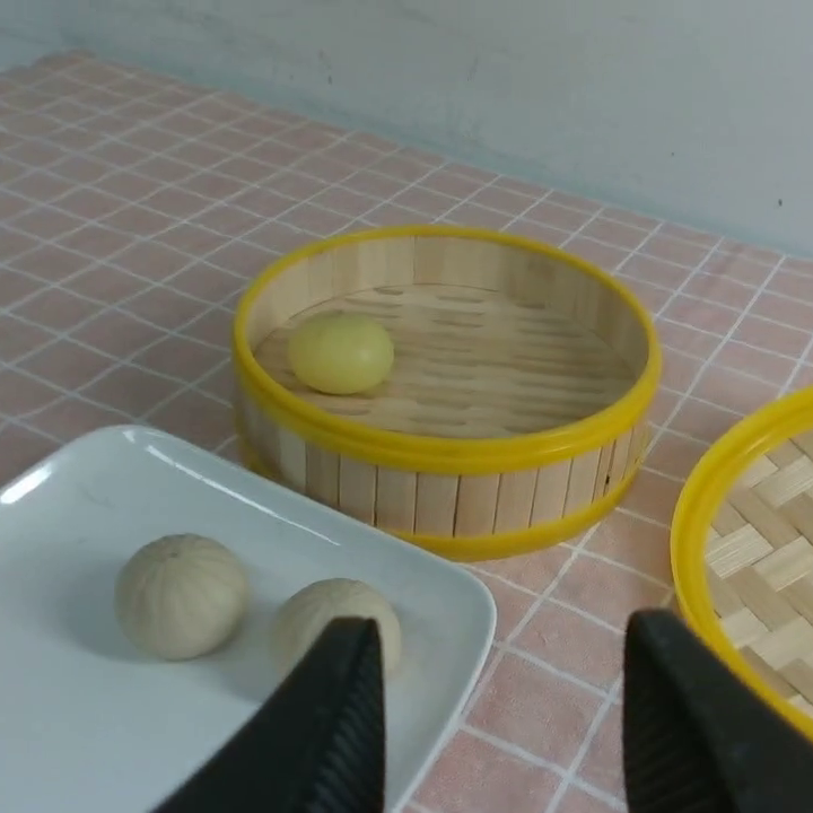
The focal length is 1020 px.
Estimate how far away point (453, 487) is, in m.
0.457
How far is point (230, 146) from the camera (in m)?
0.867
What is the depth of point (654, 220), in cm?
80.0
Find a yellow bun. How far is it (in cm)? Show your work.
Position in the image: (341, 348)
Edge pixels: (288, 353), (393, 353)
Apparent size = 393 − 288 = 105 px
Real size ≈ 5.4 cm
Depth = focal length × real size ÷ apparent size = 1020 × 5.4 ÷ 105 = 52.5 cm
